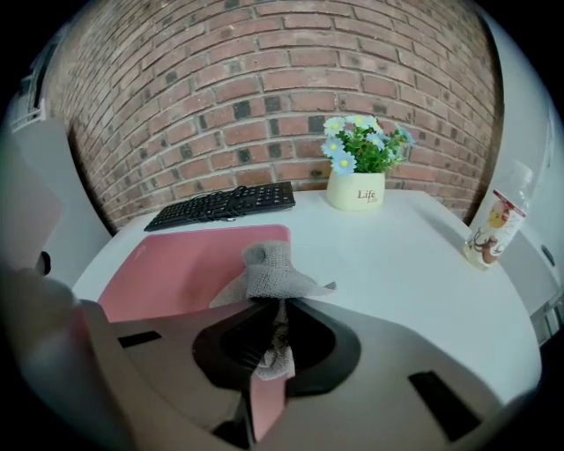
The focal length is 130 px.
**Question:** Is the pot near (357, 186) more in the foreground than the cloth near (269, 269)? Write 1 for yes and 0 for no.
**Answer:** 0

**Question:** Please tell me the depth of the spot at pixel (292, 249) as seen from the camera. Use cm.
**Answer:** 19.0 cm

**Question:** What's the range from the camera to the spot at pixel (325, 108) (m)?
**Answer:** 0.247 m

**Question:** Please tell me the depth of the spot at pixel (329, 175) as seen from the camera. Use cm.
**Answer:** 35.2 cm

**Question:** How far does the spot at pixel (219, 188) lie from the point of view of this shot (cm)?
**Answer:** 37.9 cm

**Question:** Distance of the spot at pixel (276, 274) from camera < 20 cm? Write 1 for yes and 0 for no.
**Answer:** 1

